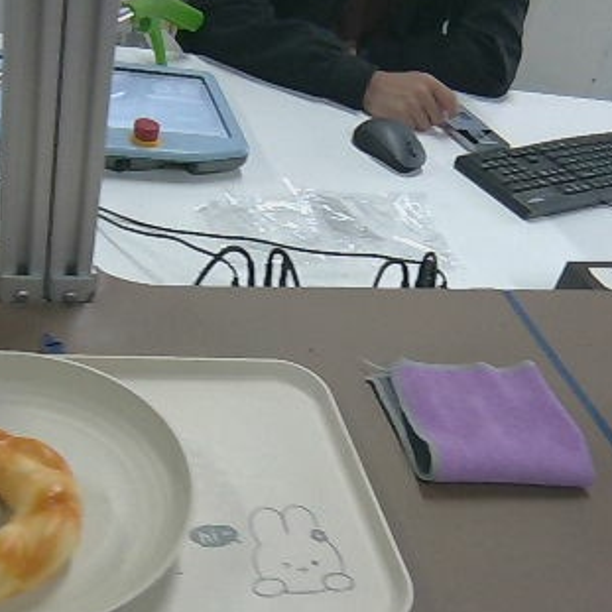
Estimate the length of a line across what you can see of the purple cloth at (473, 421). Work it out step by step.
True size ≈ 13.5 cm
Edges: (390, 418), (575, 425)
Size in the image = sqrt((575 - 390)^2 + (425 - 418)^2) = 185 px
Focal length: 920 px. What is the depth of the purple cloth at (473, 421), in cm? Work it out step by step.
Distance = focal length * true size / size in the image = 920 * 13.5 / 185 = 67.1 cm
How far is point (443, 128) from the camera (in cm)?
132.8
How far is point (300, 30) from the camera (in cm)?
127.6
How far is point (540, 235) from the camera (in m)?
1.147
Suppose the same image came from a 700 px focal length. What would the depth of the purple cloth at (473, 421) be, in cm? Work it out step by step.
Distance = focal length * true size / size in the image = 700 * 13.5 / 185 = 51.1 cm
